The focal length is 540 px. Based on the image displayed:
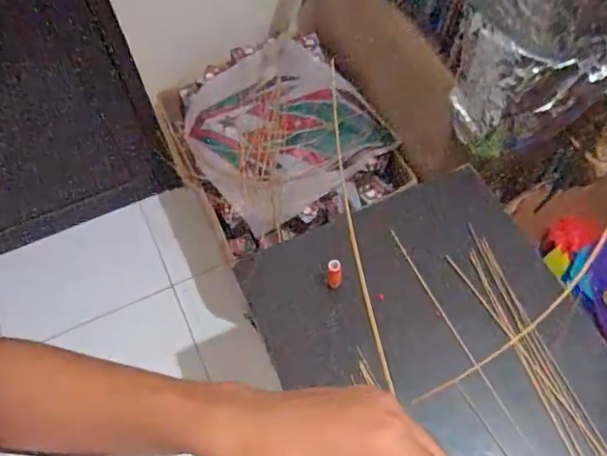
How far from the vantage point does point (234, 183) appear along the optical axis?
3.902 ft

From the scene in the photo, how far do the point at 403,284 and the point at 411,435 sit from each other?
0.561 m

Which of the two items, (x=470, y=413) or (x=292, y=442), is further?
(x=470, y=413)

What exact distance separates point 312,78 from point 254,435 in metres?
1.114

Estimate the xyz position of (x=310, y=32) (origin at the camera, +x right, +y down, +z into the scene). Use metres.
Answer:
(0.016, -0.457, 1.311)

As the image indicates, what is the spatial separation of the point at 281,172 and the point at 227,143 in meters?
0.147

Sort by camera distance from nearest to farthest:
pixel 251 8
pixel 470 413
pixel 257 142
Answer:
pixel 470 413, pixel 257 142, pixel 251 8

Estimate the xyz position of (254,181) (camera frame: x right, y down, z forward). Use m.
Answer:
(-0.107, -0.100, 1.187)

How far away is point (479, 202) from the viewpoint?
86.4 cm

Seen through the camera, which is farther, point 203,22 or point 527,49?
point 203,22

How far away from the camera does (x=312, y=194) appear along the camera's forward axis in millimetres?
1194

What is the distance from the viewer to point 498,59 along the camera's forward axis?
84.3cm

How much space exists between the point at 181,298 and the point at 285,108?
694mm

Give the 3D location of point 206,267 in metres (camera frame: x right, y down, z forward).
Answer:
(-0.292, 0.118, 1.622)

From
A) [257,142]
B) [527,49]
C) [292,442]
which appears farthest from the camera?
[257,142]

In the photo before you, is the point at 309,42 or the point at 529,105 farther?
the point at 309,42

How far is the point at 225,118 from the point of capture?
4.171ft

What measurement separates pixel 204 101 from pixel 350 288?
733 mm

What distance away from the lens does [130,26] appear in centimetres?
171.6

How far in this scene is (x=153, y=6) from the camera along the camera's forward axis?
162.7cm

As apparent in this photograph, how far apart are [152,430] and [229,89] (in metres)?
1.123

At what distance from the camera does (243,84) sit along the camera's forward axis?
1312mm

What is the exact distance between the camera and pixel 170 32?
1725 millimetres
